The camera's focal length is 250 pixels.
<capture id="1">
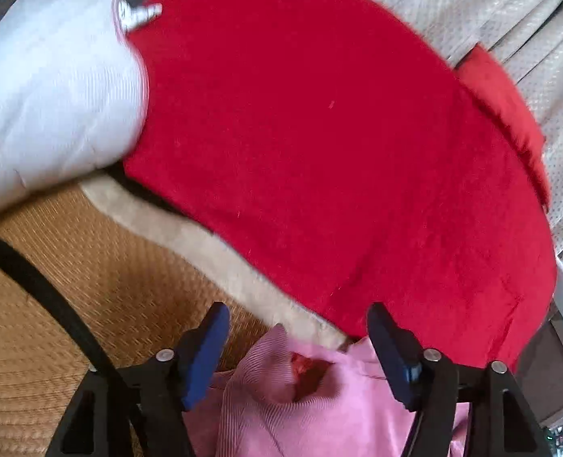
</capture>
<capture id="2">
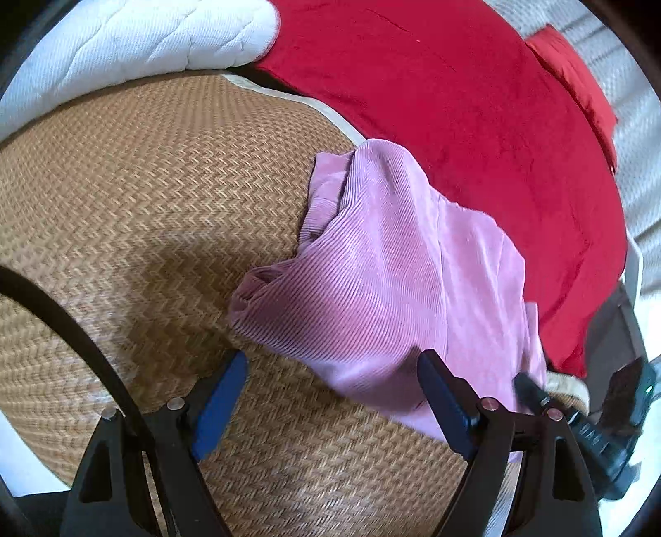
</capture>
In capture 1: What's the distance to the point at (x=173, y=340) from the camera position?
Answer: 0.164 metres.
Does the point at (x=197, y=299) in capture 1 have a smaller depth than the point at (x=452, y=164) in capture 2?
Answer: Yes.
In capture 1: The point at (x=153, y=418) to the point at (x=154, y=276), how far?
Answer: 0.169 metres.
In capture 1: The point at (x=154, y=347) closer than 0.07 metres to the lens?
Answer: No.
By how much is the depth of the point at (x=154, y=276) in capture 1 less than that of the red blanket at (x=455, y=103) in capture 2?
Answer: 0.154 metres.
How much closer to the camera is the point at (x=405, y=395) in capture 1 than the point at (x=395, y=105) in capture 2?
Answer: 0.271 metres.
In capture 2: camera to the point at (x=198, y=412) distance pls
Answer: 0.064 metres.
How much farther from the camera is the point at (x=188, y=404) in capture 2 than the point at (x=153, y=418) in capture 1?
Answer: 0.022 metres.
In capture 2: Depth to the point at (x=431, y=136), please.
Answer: 0.347 metres.
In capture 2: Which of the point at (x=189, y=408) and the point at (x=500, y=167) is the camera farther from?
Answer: The point at (x=500, y=167).
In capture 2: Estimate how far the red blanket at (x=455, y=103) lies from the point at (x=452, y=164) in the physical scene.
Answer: 0.148 metres.
